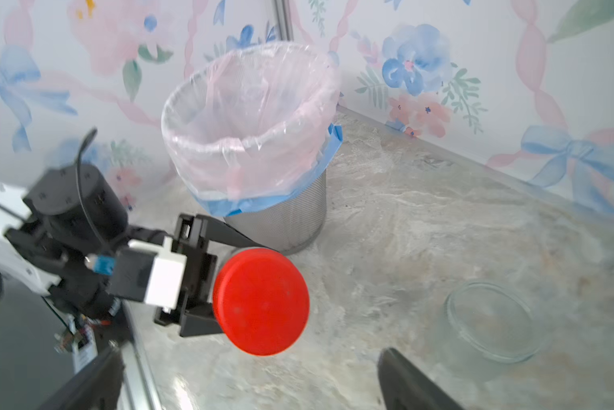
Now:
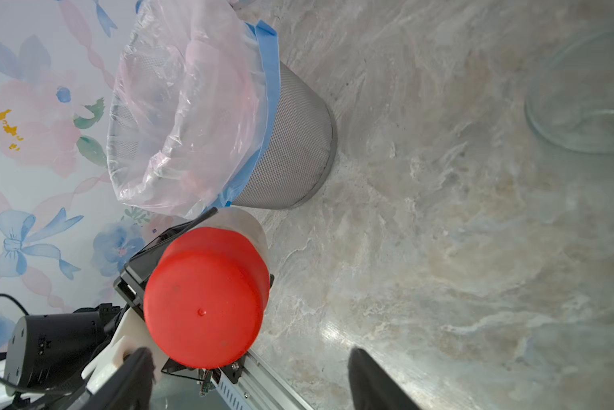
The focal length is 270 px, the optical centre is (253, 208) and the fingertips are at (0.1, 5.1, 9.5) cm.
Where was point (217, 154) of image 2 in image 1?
[264, 175]
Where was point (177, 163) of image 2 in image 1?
[242, 156]
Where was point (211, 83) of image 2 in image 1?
[303, 135]
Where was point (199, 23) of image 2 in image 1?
[322, 98]
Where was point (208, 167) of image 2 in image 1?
[252, 177]
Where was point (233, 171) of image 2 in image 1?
[260, 194]
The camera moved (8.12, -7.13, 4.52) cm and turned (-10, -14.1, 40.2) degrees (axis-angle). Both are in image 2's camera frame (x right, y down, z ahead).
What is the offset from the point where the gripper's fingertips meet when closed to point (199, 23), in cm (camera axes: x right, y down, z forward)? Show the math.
In image 1: (322, 98)
Lens distortion: small, but non-square pixels can throw off triangulation
Depth by eye: about 23.7 cm
Right of the camera: about -4.8 cm
Down from the camera: about -15.2 cm
Offset = (right, down, depth) - fingertips = (-4.8, -15.2, 23.7) - (0.1, 5.1, 9.5) = (-4.9, -20.3, 14.2) cm
Would closing now pinch that exact spot? no
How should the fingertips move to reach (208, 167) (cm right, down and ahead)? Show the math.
In image 1: (252, 177)
Lens distortion: small
Without the rotation = (252, 177) rotated by (10, 14.1, -40.2) degrees = (278, 116)
Shift in x = 278 - 208 = 70 px
Pixels from centre = 278 - 253 = 25 px
Depth = (focal length * move right - pixels from centre * move ahead) / shift = (270 * 8.12 - 25 * 4.52) / 70 = (2192.4 - 113) / 70 = 2079.4 / 70 = 29.7 cm
Right of the camera: about -5.0 cm
Down from the camera: about -4.2 cm
Offset = (right, down, depth) - fingertips = (-5.0, -4.2, 29.7) - (0.1, 5.1, 9.5) = (-5.1, -9.3, 20.2) cm
Would closing now pinch that exact spot? no
